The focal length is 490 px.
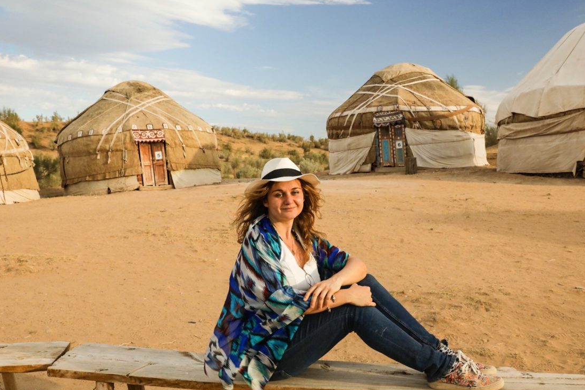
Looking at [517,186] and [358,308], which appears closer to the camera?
[358,308]

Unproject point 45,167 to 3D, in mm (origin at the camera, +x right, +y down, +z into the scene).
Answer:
(-9935, -1113, 19475)

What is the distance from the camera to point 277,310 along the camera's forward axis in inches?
70.6

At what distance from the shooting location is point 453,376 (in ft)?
5.87

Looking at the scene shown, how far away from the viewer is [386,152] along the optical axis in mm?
17062

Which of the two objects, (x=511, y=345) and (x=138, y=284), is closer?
(x=511, y=345)

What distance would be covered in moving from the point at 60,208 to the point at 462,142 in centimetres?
1226

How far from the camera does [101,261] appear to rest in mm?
5378

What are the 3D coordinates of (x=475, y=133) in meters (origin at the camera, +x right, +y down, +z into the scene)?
(6.38, -2.15, 16.94)

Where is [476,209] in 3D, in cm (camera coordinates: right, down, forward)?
(293, 23, 774)

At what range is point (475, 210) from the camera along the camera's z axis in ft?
25.0

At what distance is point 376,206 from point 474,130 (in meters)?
10.2

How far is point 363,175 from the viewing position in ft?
53.6

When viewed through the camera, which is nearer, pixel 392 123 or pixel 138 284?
pixel 138 284

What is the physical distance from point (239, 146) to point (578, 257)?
26860 mm

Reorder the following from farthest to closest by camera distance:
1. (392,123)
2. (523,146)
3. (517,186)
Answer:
(392,123) > (523,146) > (517,186)

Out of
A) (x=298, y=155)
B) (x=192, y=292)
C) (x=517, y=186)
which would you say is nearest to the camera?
(x=192, y=292)

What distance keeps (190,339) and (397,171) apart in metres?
14.0

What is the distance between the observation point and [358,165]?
17203 millimetres

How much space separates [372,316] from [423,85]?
16.7 metres

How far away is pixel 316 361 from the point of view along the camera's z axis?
2.03 m

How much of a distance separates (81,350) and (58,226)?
623 cm

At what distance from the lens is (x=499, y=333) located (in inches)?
124
